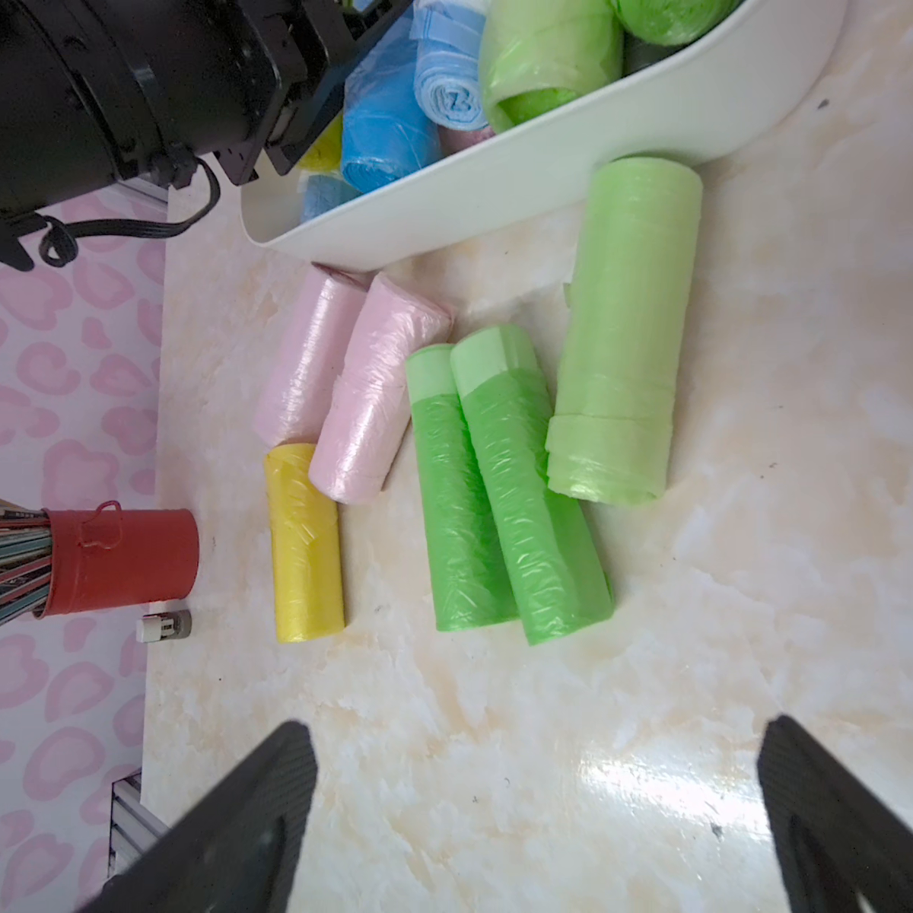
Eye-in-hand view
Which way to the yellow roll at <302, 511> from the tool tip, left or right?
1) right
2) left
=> 2)
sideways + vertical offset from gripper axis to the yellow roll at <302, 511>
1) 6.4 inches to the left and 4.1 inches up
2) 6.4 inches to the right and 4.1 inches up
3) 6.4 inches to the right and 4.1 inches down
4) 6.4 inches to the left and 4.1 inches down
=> 4)
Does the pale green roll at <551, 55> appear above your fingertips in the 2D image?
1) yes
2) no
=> 1)
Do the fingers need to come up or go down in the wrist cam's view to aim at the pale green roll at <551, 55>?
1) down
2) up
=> 2)
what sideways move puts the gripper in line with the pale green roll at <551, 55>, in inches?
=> 0.3 inches to the right.
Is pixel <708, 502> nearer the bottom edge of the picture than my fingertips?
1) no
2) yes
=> 1)
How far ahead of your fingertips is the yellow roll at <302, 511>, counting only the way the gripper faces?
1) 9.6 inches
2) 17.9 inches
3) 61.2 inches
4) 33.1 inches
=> 1)
